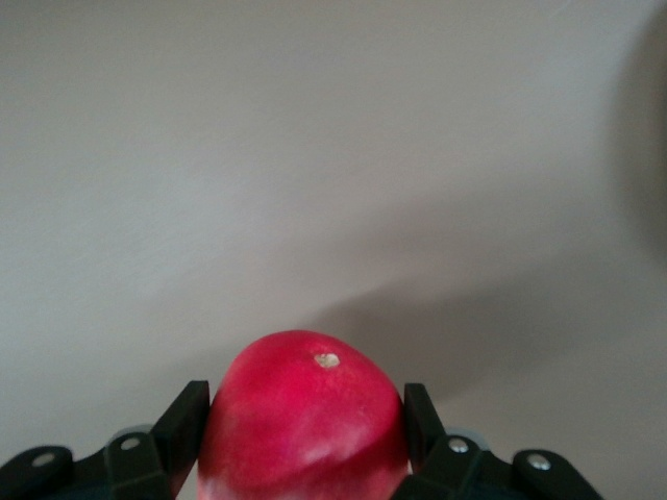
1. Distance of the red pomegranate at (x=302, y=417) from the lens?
5.0 inches
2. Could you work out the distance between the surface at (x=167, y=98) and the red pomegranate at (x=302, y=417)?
8.2 inches
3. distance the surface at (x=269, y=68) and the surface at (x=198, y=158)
2.7 inches
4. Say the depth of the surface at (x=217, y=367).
10.2 inches
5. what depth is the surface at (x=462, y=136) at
9.6 inches
